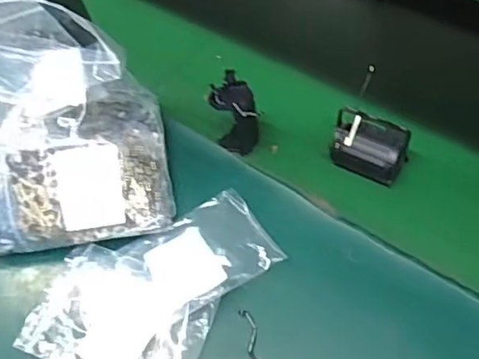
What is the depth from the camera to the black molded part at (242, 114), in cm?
52.0
